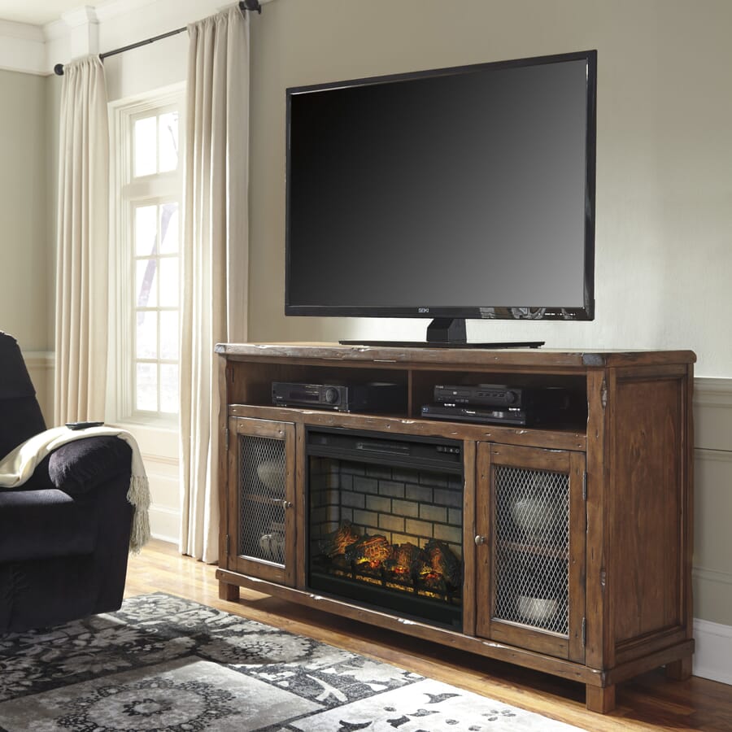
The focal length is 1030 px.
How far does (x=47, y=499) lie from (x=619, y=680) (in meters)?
1.76

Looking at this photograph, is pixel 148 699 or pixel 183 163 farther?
pixel 183 163

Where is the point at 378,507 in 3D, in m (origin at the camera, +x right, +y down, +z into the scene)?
(0.04, 0.45, 3.27)

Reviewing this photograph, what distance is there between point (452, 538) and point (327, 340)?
135cm

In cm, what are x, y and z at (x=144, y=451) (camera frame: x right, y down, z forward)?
(-110, 43, 510)

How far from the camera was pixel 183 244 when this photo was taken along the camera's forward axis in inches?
180

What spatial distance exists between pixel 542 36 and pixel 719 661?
200 centimetres

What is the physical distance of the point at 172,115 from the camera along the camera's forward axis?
501 cm

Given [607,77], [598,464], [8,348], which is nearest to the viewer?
[598,464]

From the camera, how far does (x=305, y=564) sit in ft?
11.2

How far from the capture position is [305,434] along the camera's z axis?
11.2 feet

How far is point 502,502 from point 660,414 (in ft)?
1.63

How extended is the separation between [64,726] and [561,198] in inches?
75.8

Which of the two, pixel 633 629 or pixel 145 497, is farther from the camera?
pixel 145 497

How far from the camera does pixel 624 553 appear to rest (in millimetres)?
2703

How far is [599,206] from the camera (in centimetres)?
321

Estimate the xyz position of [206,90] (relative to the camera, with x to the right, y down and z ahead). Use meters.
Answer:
(-0.69, -1.18, 4.41)

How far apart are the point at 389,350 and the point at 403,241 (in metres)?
0.41

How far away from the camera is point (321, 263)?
356cm

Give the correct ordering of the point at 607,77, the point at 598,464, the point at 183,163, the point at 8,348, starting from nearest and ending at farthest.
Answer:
the point at 598,464 → the point at 607,77 → the point at 8,348 → the point at 183,163

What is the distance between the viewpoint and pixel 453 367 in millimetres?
2984

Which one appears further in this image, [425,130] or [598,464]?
[425,130]

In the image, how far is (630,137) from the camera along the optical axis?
3.12 m
